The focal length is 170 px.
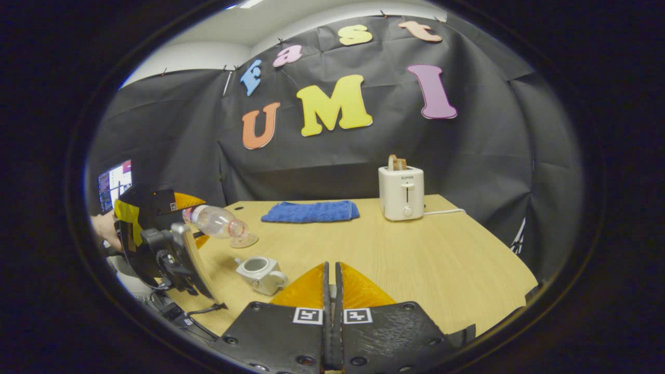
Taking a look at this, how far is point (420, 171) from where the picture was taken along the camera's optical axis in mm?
422

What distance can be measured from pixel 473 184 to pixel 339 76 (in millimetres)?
823

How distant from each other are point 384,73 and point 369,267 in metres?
0.806

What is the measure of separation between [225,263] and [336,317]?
1.198 feet

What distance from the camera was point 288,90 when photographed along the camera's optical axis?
0.754 metres

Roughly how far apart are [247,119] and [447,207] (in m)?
1.253

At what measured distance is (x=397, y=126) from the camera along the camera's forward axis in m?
0.576

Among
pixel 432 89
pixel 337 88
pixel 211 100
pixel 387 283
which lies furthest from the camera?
pixel 211 100

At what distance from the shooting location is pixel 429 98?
0.467 metres

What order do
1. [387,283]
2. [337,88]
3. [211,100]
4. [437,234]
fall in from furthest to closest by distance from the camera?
[211,100] → [337,88] → [437,234] → [387,283]

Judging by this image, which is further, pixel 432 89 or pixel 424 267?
pixel 432 89

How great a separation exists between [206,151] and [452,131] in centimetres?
150.9

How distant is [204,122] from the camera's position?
2.937 feet

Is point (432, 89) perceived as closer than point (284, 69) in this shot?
Yes

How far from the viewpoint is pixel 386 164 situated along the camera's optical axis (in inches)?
25.52

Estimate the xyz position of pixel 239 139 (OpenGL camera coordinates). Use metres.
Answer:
(-0.654, 0.404, -0.953)

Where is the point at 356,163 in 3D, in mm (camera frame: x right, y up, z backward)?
(94, 137, -693)

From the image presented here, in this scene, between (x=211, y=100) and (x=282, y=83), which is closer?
(x=282, y=83)

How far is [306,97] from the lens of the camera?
0.713 meters

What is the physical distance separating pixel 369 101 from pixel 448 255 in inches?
26.77

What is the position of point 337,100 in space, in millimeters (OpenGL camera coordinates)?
(15, 474, -653)

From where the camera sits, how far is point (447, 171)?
0.562 meters

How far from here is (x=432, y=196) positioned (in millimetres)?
633
